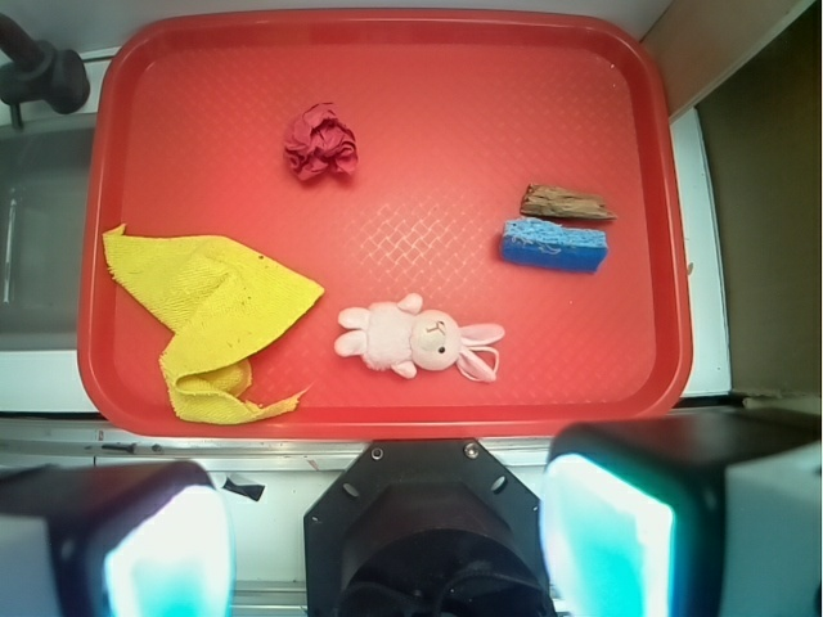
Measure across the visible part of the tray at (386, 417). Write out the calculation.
Physical size ≈ 41.5 cm
Edge pixels: (88, 224), (680, 224)
Size in pixels = 680 - 88 = 592 px
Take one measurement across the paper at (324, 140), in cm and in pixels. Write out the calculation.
Physical size ≈ 5.0 cm
Edge pixels: (283, 147), (354, 136)
Size in pixels = √((354 - 283)² + (147 - 136)²) = 72 px
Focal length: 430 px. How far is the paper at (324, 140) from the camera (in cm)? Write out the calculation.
Distance = focal length · physical size / size in pixels = 430 · 5.0 / 72 = 29.9 cm
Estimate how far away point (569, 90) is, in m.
0.311
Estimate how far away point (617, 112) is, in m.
0.311
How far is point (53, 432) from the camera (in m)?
0.288
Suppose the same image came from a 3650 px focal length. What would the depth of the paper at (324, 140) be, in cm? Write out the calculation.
Distance = focal length · physical size / size in pixels = 3650 · 5.0 / 72 = 253.5 cm
